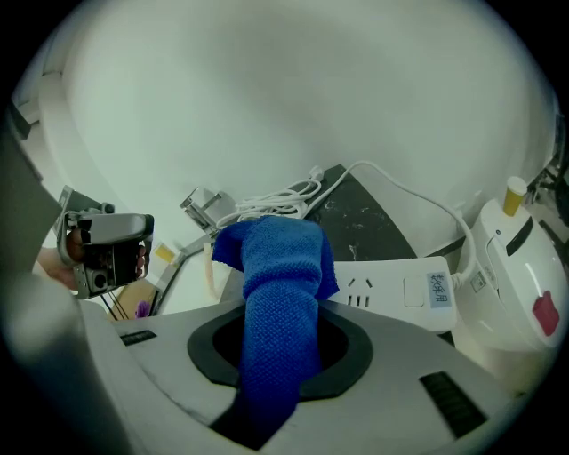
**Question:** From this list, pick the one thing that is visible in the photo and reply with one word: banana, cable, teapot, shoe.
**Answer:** Cable

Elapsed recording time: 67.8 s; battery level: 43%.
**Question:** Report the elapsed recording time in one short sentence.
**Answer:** The elapsed recording time is 67.8 s.

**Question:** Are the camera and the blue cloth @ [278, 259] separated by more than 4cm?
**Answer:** Yep.

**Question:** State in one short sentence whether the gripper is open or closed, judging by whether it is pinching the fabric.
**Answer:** The gripper looks closed on the fabric.

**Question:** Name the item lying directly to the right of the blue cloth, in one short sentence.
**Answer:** A white power strip is directly to the right of the blue cloth.

